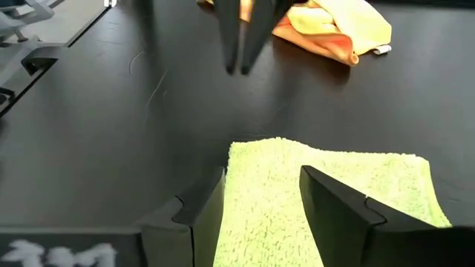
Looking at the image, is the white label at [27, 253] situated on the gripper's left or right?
left
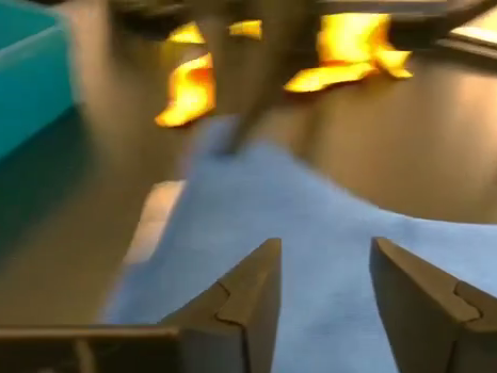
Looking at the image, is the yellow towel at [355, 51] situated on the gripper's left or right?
right
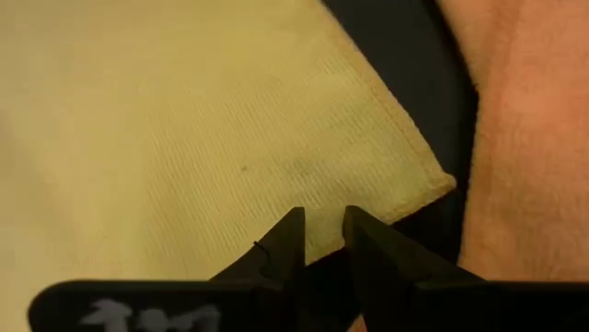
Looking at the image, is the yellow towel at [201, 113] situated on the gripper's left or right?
left
